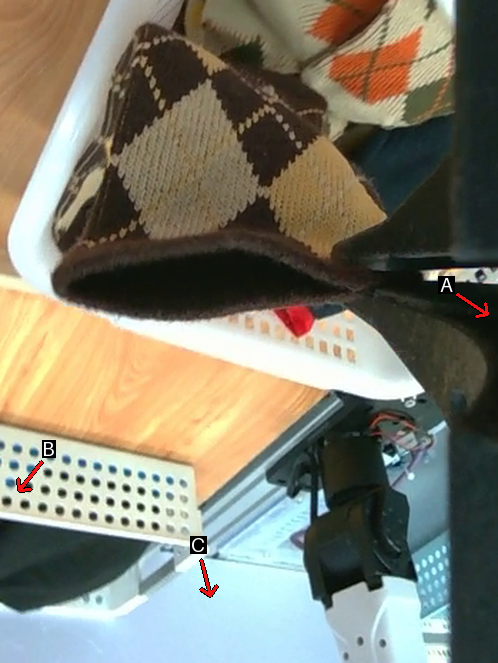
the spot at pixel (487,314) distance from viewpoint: 6.2 cm
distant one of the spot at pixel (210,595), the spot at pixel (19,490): The spot at pixel (210,595)
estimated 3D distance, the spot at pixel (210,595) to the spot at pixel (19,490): 37.0 cm
